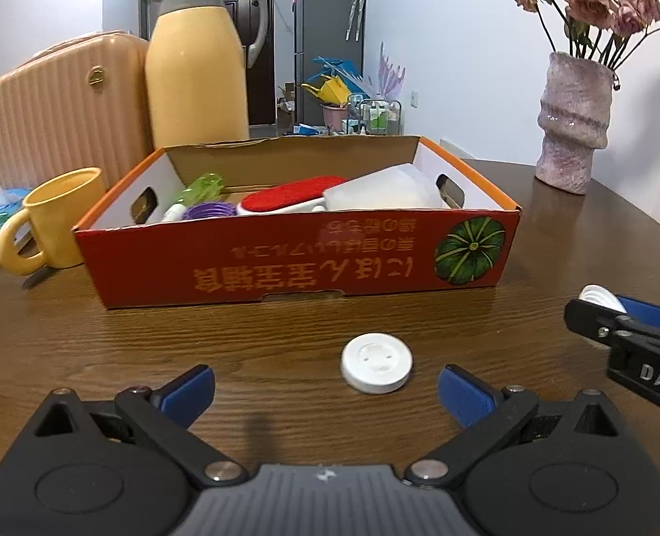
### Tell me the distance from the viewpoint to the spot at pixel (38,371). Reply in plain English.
Seen from the camera, the spot at pixel (38,371) lies at a depth of 180 mm.

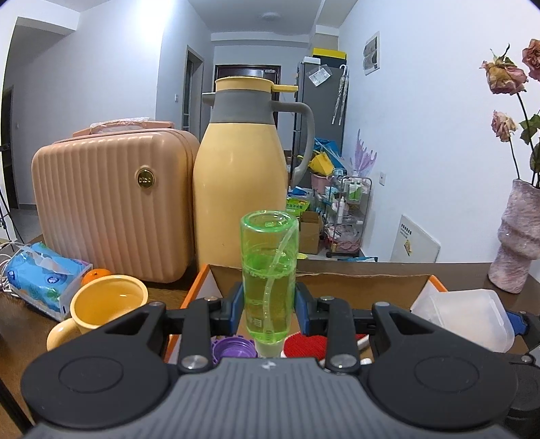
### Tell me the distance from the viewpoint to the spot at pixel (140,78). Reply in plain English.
Seen from the camera, the spot at pixel (140,78) lies at a depth of 2070 mm.

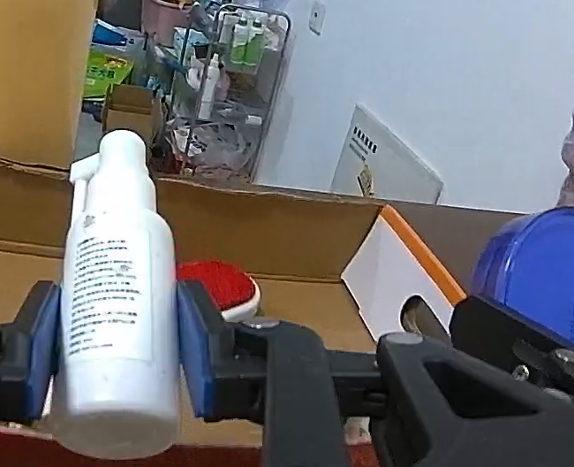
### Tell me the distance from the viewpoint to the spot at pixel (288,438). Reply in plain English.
Seen from the camera, the spot at pixel (288,438) lies at a depth of 77 mm.

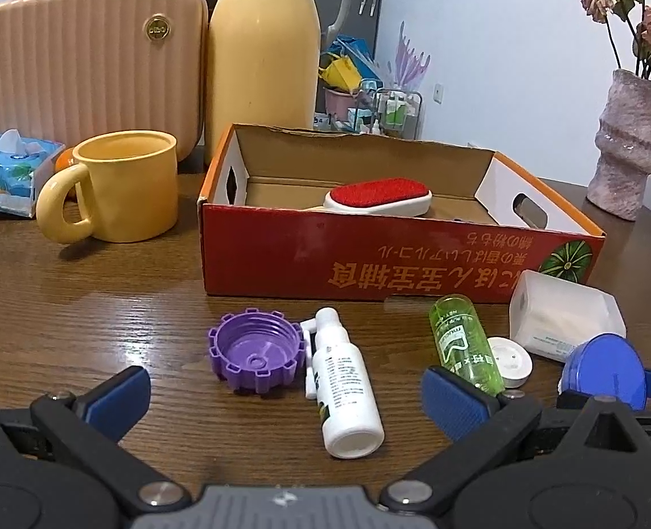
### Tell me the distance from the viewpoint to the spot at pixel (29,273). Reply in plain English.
Seen from the camera, the spot at pixel (29,273) lies at a depth of 281 mm.

